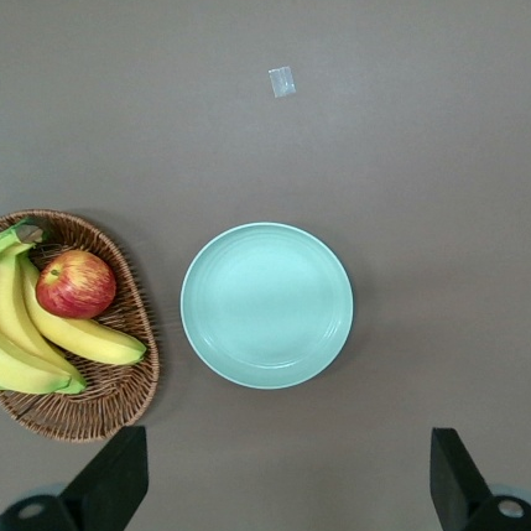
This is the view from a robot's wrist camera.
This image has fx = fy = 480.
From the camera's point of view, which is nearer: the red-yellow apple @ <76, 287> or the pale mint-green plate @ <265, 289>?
The red-yellow apple

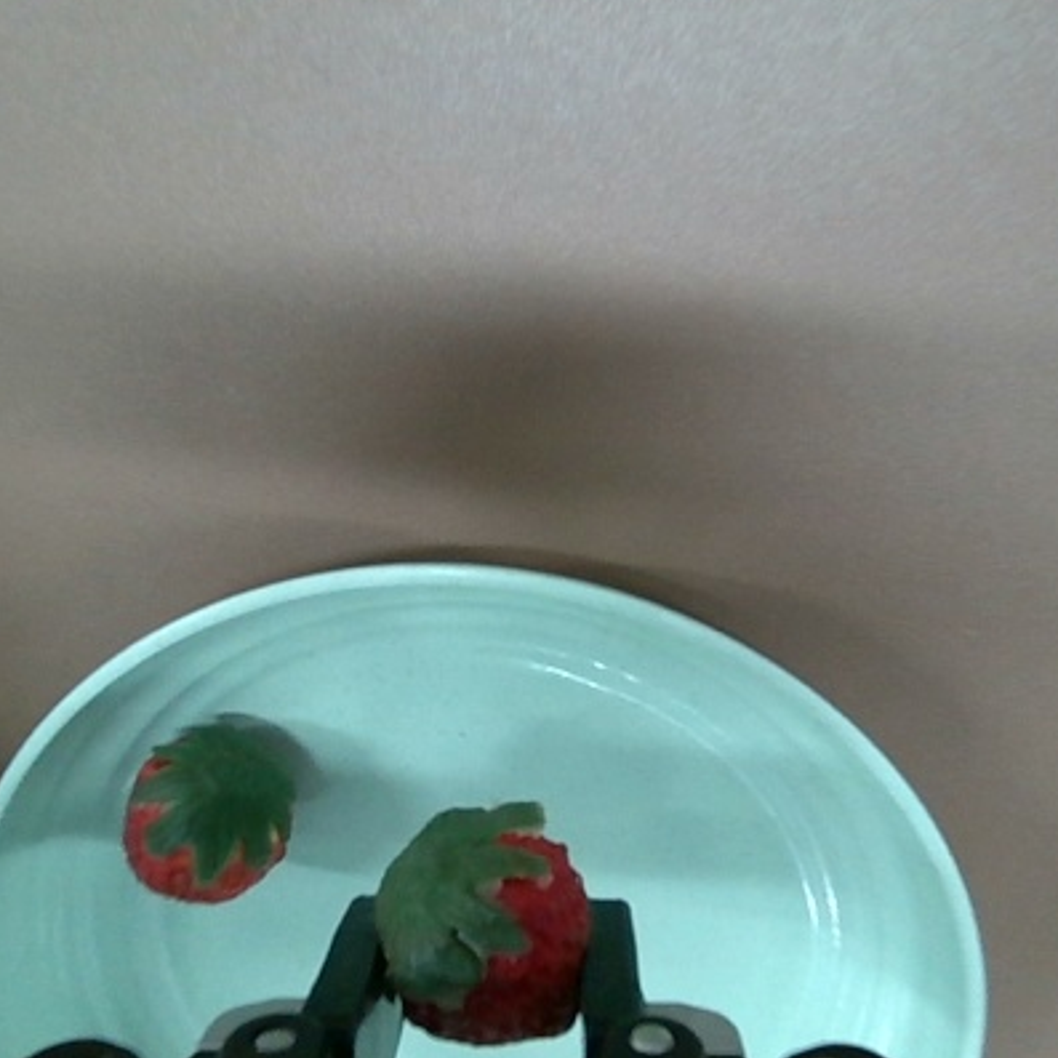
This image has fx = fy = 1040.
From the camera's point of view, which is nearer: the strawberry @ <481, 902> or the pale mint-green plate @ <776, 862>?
The strawberry

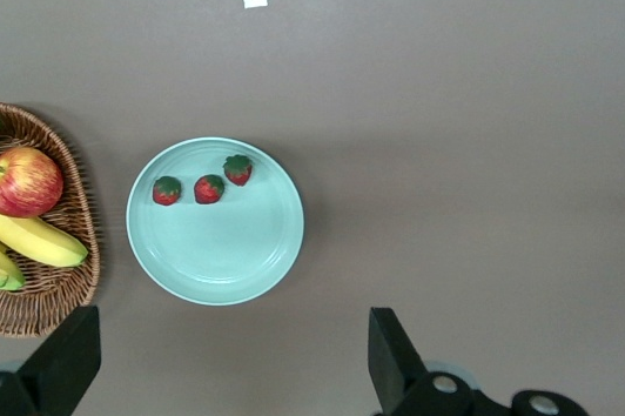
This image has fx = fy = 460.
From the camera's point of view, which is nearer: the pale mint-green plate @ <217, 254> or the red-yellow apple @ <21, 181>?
The red-yellow apple

